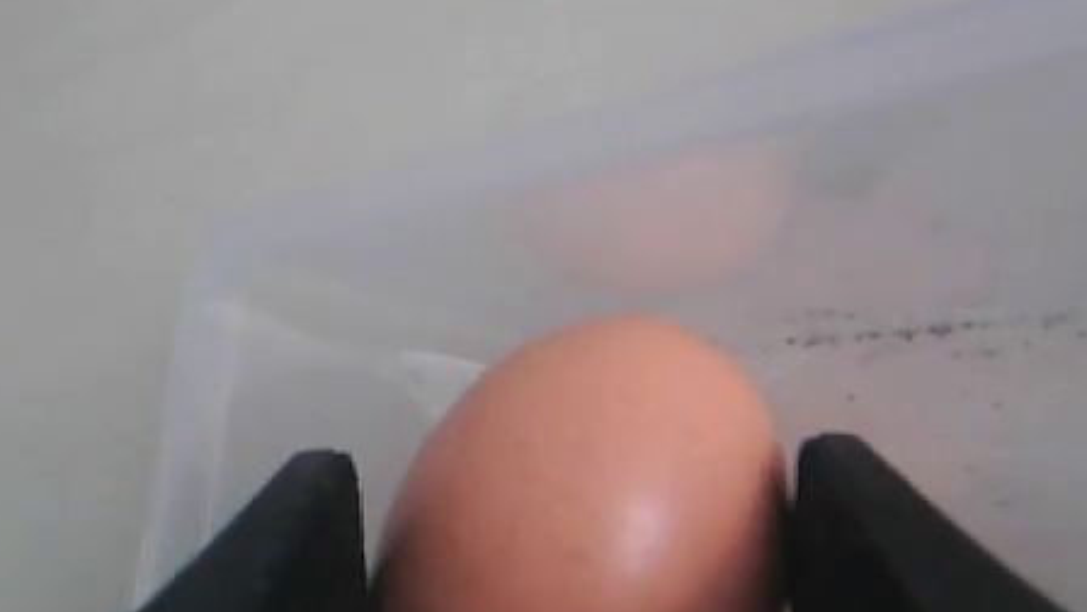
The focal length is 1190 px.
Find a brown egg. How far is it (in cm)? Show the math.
Position in the image: (581, 581)
Edges: (379, 570), (780, 579)
Apparent span = √((780 - 379)² + (579 - 570)²) = 401 px
Actual span ≈ 3.8 cm
Distance = focal length × actual span / apparent span = 1190 × 3.8 / 401 = 11.3 cm
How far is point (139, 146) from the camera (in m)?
0.31
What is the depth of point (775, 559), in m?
0.12
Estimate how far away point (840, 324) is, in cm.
15.6
